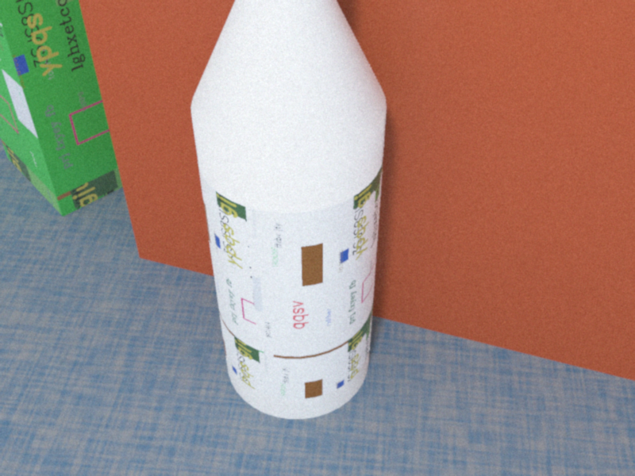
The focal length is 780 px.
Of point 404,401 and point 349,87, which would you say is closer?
point 349,87

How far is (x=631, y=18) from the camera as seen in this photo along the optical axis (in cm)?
23.6

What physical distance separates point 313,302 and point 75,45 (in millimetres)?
186

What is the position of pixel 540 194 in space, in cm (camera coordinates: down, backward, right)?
(-1.6, -29.2, 8.4)

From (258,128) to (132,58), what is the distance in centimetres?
10.5

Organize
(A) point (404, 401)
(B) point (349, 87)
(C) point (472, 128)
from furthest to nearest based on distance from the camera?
(A) point (404, 401), (C) point (472, 128), (B) point (349, 87)

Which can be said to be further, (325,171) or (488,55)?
(488,55)

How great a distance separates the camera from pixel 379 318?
36.9cm

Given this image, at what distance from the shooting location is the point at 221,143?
237 mm

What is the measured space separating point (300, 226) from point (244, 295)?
0.148 feet

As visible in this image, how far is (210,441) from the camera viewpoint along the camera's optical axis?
32.3cm

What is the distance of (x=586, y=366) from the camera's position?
34.7 centimetres

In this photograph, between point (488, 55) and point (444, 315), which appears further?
point (444, 315)

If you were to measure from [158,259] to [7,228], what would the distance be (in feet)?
0.290

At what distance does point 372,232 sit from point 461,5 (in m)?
0.082

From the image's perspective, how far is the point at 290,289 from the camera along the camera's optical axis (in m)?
0.272

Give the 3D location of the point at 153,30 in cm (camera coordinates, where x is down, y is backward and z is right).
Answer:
(-8.0, -29.7, -6.3)

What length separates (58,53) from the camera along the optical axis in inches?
14.40

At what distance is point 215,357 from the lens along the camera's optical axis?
353 millimetres

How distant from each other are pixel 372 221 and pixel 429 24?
7.0cm

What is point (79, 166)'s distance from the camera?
41.0cm

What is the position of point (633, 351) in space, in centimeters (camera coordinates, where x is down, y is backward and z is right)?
(4.9, -33.2, 13.5)

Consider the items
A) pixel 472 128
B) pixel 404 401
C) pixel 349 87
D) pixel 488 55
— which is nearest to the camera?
pixel 349 87
